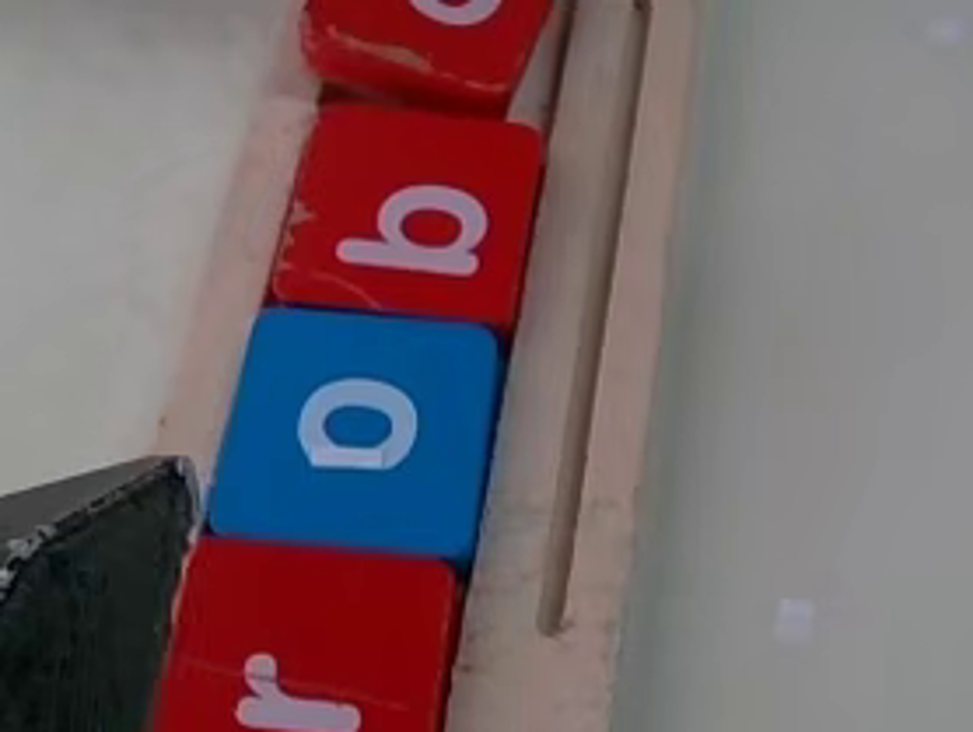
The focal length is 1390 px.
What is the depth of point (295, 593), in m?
0.158
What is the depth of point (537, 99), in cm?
19.7
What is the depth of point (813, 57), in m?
0.204
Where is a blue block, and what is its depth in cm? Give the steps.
Pixel: (355, 450)
Opposite edges: (231, 416), (492, 446)
Size in the image = √((492 − 231)² + (446 − 416)²) = 263 px
Real size ≈ 3.2 cm
Depth = focal length × real size / size in the image = 1390 × 3.2 / 263 = 16.9 cm
